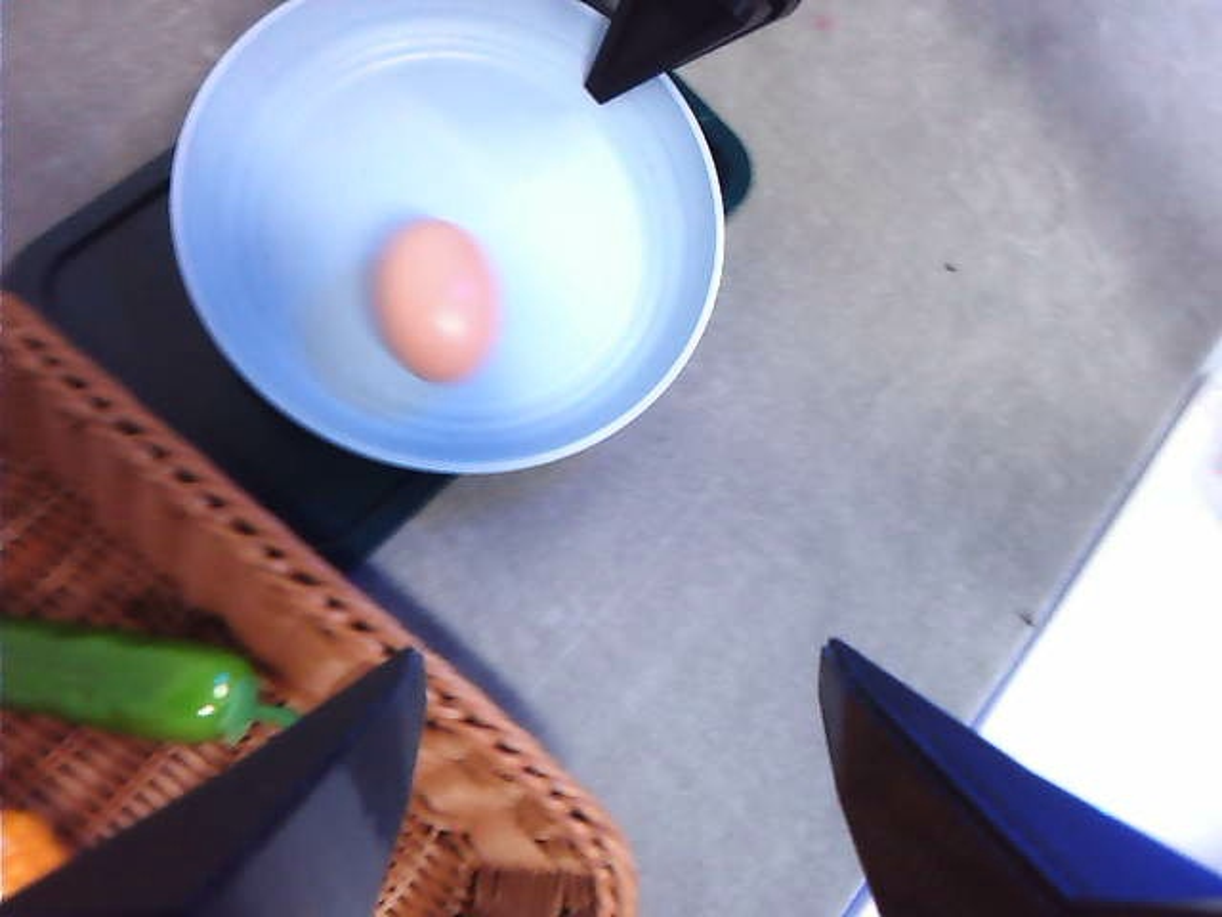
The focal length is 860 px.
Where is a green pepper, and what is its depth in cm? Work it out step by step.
Location: (107, 679)
Opposite edges: (138, 734), (152, 638)
Span in pixels = √((152 - 138)² + (734 - 638)²) = 97 px
Physical span ≈ 2.8 cm
Distance = focal length × physical span / span in pixels = 860 × 2.8 / 97 = 24.8 cm
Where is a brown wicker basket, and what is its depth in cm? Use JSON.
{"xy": [125, 533], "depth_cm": 28.9}
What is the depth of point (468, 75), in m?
0.371
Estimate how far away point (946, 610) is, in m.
0.372
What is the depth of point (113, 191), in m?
0.328
